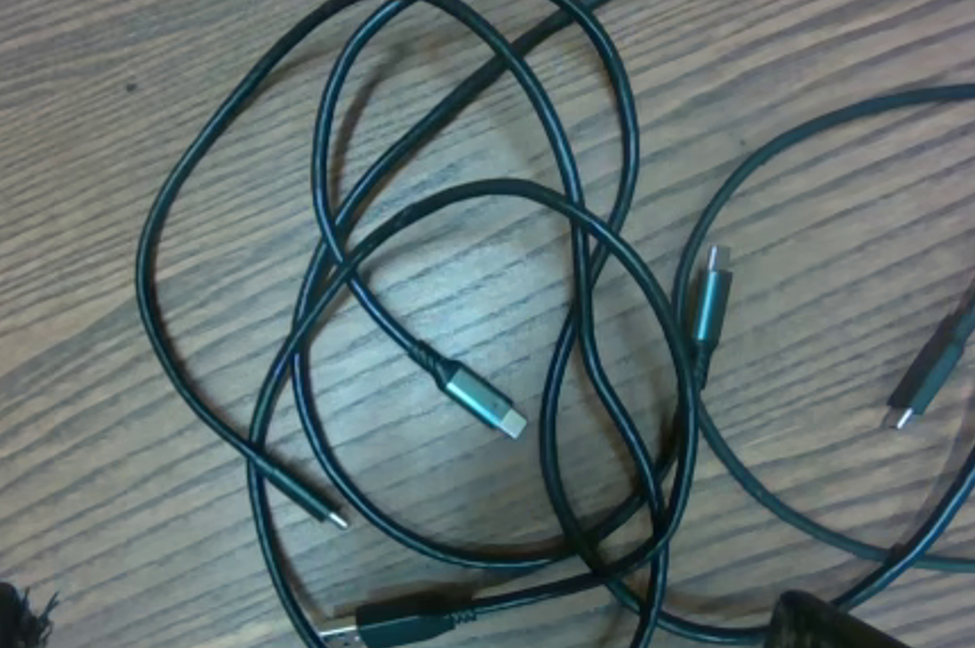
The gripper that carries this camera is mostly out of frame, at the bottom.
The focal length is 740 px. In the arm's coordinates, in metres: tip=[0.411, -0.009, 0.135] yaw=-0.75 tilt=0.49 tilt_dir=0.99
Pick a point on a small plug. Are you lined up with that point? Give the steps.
Small plug: pixel (933, 363)
Spot straight below the gripper: (451, 487)
Error right in the image ~ 0.144 m
Error up in the image ~ 0.041 m
Image right, in the arm's axes = (cos(yaw), sin(yaw)) = (cos(-0.75), sin(-0.75)) = (0.732, -0.682)
Image up, in the arm's axes = (-sin(yaw), cos(yaw)) = (0.682, 0.732)
Move = error right * image right + error up * image up = 0.144 * (0.732, -0.682) + 0.041 * (0.682, 0.732) = (0.133, -0.068) m
New position = tip + move = (0.411, -0.009) + (0.133, -0.068) = (0.544, -0.077) m
Distance to move = sqrt(0.133**2 + (-0.068)**2) = 0.149 m
Lined up (within 0.02 m)? 0.149 >= 0.02, so no
